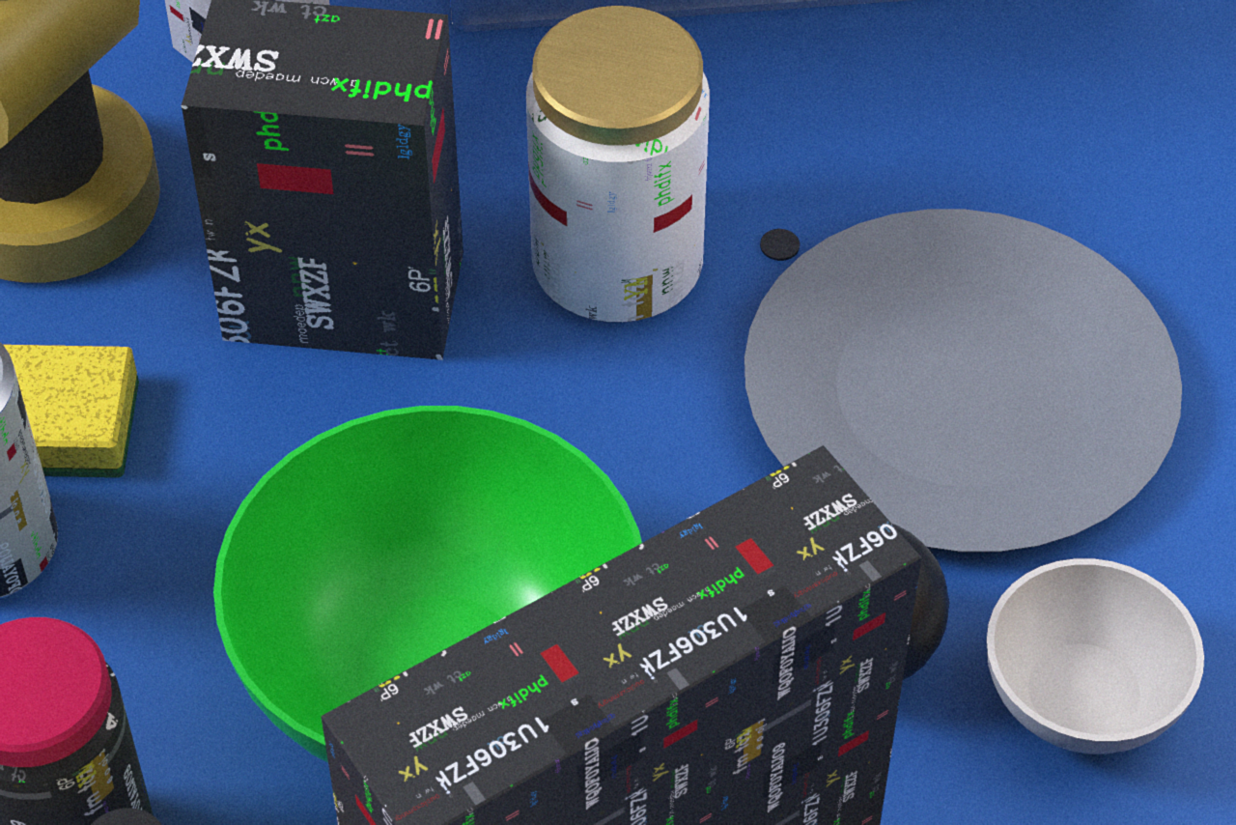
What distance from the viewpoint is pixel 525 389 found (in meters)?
1.296

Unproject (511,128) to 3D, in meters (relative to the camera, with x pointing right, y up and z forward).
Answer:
(-0.054, 0.143, 1.397)

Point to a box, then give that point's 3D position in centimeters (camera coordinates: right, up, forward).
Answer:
[327,175], at (-12.7, 10.3, 121.1)

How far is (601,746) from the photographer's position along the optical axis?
2.844 feet

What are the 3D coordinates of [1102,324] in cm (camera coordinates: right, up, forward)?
(22.8, 4.2, 130.7)

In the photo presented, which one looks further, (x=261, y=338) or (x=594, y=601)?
(x=261, y=338)

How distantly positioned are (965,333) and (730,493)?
0.474ft

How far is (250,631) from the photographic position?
116.7 centimetres

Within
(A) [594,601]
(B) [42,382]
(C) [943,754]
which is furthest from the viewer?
(B) [42,382]

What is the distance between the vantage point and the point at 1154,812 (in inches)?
45.66

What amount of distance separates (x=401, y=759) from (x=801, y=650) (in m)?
0.138

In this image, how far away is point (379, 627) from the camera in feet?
3.972

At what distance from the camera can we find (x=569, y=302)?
1313mm

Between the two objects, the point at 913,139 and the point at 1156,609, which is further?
the point at 913,139

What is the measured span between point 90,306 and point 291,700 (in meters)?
0.263

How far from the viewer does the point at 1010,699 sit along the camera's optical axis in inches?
45.26

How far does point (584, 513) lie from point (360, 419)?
10.5cm

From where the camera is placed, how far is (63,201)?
1320 millimetres
